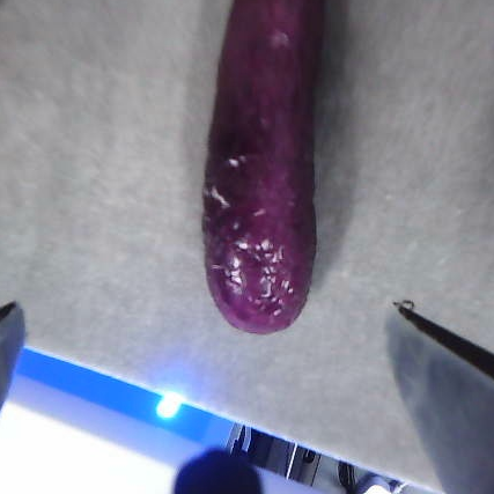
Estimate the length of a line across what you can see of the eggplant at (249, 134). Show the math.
True size: about 3.4 cm
Opposite edges: (209, 133), (312, 137)
Apparent size = sqrt((312 - 209)^2 + (137 - 133)^2) = 103 px
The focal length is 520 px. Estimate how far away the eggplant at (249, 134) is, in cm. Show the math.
Depth = focal length * true size / apparent size = 520 * 3.4 / 103 = 17.2 cm
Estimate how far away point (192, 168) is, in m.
0.21
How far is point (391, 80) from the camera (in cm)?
18.9
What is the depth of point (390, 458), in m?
0.21
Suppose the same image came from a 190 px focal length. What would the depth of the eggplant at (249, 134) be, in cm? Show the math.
Depth = focal length * true size / apparent size = 190 * 3.4 / 103 = 6.3 cm
